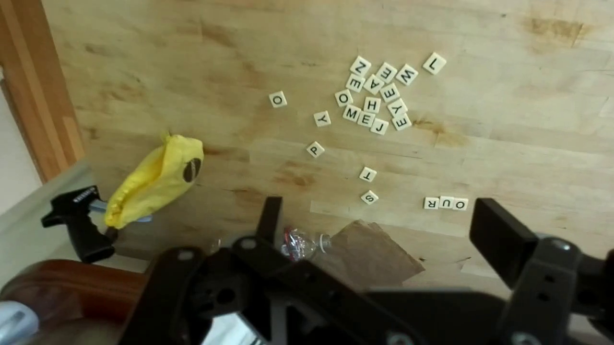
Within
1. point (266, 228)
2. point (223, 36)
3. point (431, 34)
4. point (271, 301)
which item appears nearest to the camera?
point (271, 301)

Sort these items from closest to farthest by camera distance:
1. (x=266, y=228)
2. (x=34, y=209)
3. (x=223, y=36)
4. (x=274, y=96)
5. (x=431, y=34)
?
(x=266, y=228)
(x=431, y=34)
(x=223, y=36)
(x=274, y=96)
(x=34, y=209)

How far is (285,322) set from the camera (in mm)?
99

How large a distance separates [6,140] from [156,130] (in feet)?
5.62

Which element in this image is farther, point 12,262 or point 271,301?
point 12,262

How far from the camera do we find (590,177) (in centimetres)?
43.9

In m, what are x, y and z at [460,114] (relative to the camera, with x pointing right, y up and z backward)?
(0.181, 0.071, -0.423)

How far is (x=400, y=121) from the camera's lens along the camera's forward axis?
436 mm

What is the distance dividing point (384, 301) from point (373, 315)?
0.64 inches

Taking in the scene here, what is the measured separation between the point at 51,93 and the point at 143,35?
5.013 ft

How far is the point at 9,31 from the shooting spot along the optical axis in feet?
4.83

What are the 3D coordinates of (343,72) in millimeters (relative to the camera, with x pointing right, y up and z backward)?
(40, 121, -418)

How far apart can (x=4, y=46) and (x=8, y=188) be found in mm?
698

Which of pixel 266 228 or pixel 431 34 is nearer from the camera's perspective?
pixel 266 228

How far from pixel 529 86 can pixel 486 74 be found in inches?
1.99

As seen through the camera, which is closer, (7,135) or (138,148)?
(138,148)

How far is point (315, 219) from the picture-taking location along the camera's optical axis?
0.55 meters

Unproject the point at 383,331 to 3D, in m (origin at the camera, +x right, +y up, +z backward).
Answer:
(0.015, -0.032, -0.071)

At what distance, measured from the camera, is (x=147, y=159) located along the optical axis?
0.48m

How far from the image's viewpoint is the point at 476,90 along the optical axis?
1.328ft

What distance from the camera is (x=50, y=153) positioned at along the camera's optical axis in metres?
1.81

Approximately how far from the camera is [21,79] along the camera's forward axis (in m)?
1.59

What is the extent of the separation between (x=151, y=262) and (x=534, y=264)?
26.81 inches
